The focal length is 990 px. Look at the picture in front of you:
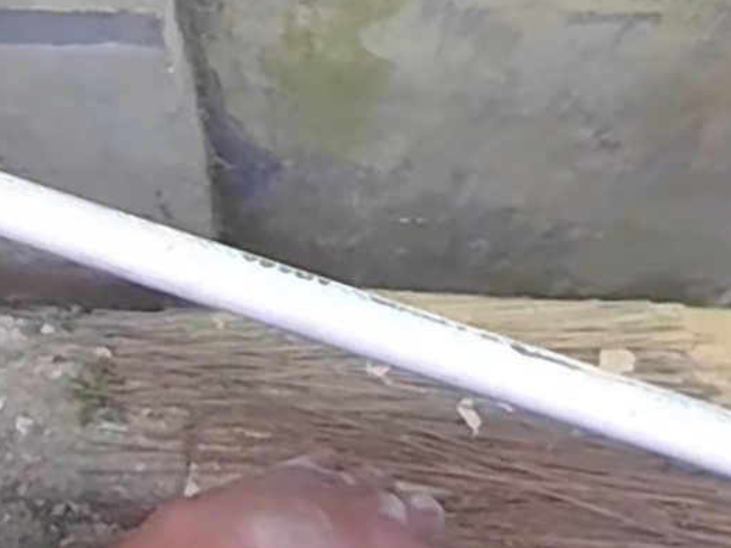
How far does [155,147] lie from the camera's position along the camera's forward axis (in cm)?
48.0

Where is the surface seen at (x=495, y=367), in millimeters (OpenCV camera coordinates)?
(44, 31, 340)

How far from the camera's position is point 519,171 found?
0.571m

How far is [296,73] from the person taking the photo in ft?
1.507

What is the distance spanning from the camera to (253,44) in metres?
0.438

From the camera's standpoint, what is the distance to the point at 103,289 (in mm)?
696

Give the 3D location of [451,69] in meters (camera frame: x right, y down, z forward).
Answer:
(0.039, -0.096, 0.456)

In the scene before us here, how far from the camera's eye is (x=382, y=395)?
2.521 ft

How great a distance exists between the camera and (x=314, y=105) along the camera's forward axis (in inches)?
19.38

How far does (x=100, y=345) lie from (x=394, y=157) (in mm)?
312

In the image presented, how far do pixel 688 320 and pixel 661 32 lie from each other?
0.428 metres

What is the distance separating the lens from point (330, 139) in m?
0.532

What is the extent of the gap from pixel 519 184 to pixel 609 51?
16.4 cm

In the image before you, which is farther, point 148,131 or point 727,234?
point 727,234

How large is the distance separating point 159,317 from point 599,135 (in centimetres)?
37.6

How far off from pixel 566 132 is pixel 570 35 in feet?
0.312

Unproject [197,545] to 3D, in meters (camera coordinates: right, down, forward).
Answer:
(-0.062, 0.098, 0.368)

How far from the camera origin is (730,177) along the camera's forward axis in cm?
56.5

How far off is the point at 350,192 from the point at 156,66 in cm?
21.7
